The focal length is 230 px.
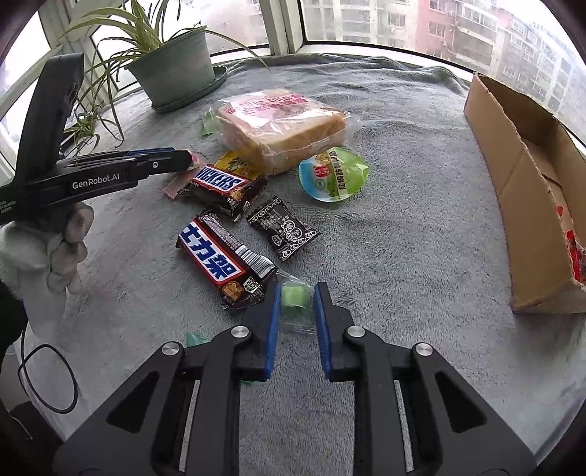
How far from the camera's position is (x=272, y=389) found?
0.10m

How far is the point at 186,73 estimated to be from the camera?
0.811 feet

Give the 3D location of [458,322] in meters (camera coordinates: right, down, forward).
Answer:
(0.099, 0.055, 0.101)

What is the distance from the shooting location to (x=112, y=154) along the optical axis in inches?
6.00

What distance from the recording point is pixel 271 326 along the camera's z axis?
82mm

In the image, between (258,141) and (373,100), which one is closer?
(258,141)

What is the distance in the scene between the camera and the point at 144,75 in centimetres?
21.9

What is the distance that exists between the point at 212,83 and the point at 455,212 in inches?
14.06

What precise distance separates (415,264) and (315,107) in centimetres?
13.7

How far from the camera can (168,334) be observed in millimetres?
123

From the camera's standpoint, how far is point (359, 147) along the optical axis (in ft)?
0.59

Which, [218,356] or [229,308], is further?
[229,308]

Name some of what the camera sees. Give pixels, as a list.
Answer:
- cardboard box (527, 205)
- clear-wrapped green candy (294, 297)

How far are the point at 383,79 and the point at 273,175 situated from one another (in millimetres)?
236

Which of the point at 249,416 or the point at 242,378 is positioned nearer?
the point at 242,378

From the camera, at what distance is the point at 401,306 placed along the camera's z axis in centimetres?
11.4

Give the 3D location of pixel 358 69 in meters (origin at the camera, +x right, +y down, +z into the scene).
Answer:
(0.098, -0.248, 0.272)

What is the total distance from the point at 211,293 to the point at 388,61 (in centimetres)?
39.3
